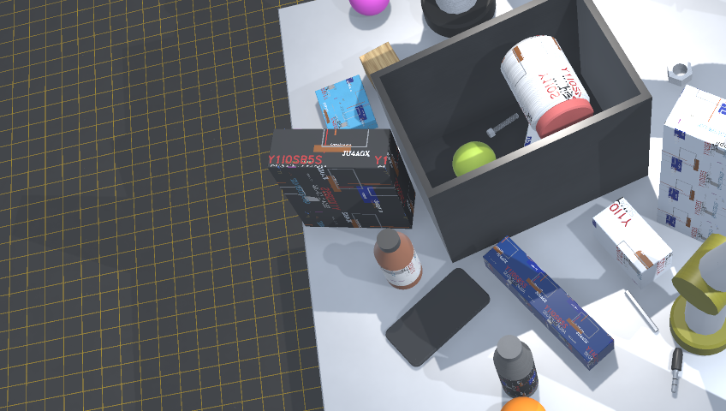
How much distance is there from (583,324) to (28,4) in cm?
189.6

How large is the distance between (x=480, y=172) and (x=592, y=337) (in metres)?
0.269

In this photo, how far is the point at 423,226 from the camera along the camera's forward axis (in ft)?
5.160

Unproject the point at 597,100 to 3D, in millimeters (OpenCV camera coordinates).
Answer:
(340, -152, 1592)

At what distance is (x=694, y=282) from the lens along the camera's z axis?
48.51 inches

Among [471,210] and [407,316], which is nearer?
[471,210]

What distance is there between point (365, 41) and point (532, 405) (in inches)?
25.60

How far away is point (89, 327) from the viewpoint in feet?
7.769

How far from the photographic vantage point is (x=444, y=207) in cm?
138.3

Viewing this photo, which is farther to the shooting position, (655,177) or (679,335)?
(655,177)

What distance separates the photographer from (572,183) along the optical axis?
146.4cm

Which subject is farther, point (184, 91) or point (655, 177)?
point (184, 91)

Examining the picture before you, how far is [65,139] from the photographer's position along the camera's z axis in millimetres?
2587

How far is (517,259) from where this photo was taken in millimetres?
1480

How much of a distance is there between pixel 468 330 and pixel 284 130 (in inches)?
14.51

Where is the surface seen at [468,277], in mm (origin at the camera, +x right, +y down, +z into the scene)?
(146, 100, 1517)

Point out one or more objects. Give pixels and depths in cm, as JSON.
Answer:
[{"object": "box", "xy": [632, 242], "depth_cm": 143.1}, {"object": "bolt", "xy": [497, 128], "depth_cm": 160.0}]

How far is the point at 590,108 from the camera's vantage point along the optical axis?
1.374 m
